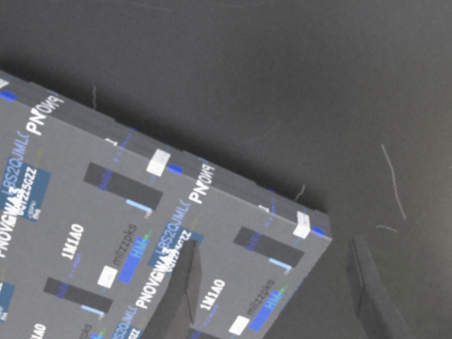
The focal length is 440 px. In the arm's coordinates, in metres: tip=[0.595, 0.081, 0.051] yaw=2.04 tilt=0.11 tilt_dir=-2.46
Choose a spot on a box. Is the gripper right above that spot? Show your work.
Box: pixel (121, 243)
Going straight down, the gripper lands at: (275, 166)
Offset right in the picture ≈ -0.076 m
Offset up in the picture ≈ -0.031 m
Picture right, in the arm's axes = (cos(yaw), sin(yaw)) = (cos(2.04), sin(2.04)) = (-0.452, 0.892)
Picture up, in the arm's axes = (-sin(yaw), cos(yaw)) = (-0.892, -0.452)
Move = offset right · picture right + offset up · picture up = -0.076 · (-0.452, 0.892) + (-0.031) · (-0.892, -0.452) = (0.062, -0.054) m
Goal = tip + move = (0.595, 0.081) + (0.062, -0.054) = (0.657, 0.027) m
Length of the move = √(0.062² + (-0.054)²) = 0.082 m
Lined up (within 0.02 m)? 0.082 ≥ 0.02, so no
